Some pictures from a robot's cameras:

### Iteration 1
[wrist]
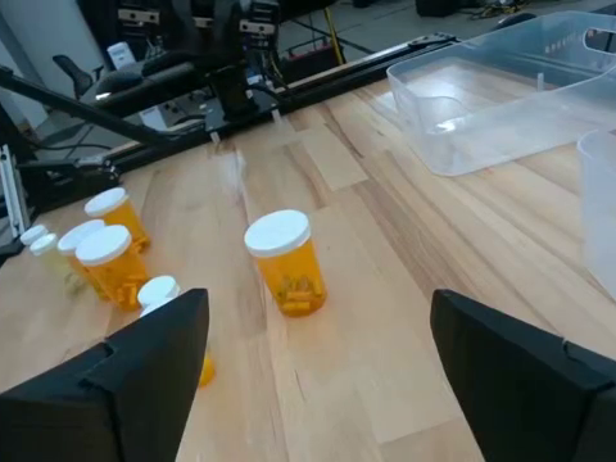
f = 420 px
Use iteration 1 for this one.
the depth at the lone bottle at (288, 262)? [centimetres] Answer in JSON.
{"value_cm": 27.4}
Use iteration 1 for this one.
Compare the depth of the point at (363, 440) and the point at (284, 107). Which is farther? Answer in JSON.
{"value": "point at (284, 107)"}

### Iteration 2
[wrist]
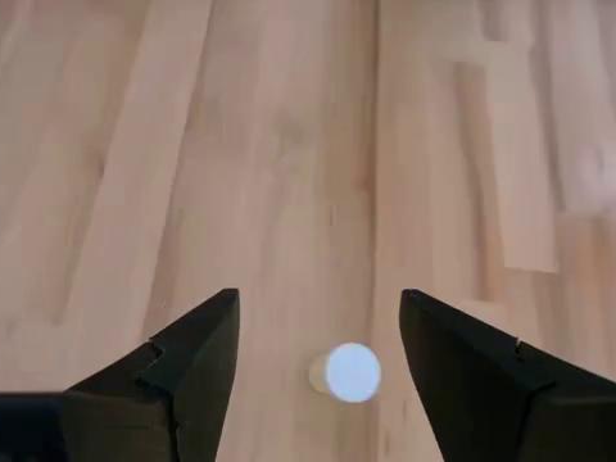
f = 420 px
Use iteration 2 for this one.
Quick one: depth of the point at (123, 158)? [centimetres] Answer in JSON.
{"value_cm": 27.6}
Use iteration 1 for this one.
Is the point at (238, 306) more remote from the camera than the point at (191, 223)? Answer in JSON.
{"value": false}
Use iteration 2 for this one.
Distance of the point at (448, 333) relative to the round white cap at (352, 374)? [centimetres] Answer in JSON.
{"value_cm": 12.2}
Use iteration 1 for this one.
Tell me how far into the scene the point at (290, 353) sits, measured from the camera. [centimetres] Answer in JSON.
{"value_cm": 27.4}
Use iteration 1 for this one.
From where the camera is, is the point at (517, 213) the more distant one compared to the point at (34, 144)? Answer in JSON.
{"value": false}
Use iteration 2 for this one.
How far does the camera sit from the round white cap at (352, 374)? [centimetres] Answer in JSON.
{"value_cm": 19.5}
